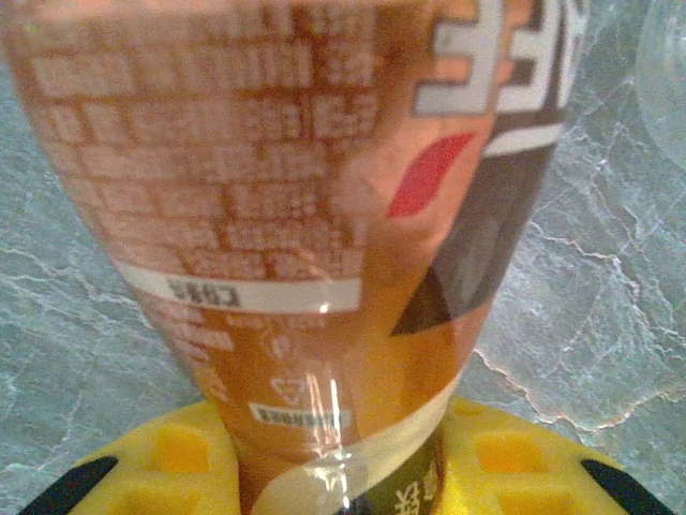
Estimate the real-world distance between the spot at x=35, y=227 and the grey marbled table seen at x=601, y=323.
4.9 in

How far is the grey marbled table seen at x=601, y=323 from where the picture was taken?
3.9 in

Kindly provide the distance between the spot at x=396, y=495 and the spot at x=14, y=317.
3.1 in

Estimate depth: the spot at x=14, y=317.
3.2 in

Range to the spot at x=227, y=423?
2.5 in

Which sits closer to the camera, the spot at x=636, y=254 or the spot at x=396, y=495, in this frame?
the spot at x=396, y=495

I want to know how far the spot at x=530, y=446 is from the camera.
2.6 in

